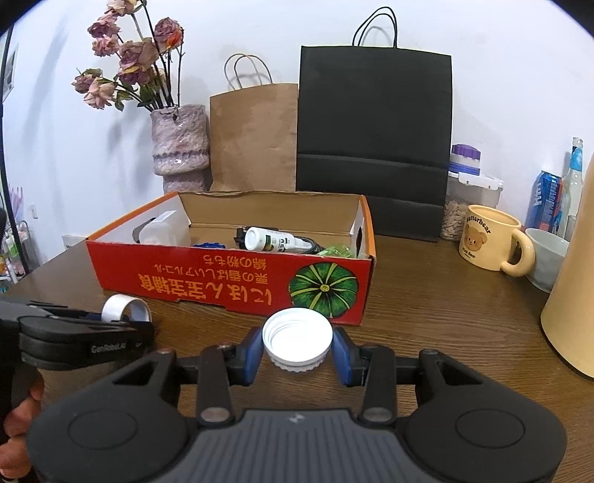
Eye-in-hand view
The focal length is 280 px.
Along the camera's viewing axis, the spot at (x=434, y=97) is 33.0 cm out.
In camera coordinates, the spot at (x=410, y=245) has a depth of 42.0 cm.
A straight line from the spot at (x=352, y=256) to the spot at (x=512, y=187) would be 42.5 cm long.
The depth of the spot at (x=352, y=256) is 36.3 cm.
Taking depth into account, the spot at (x=122, y=311) and the spot at (x=434, y=97) are 48.8 cm apart.
The spot at (x=122, y=311) lies at roughly 19.6 cm from the camera.
The spot at (x=410, y=245) and the spot at (x=476, y=301) sit about 16.4 cm from each other.
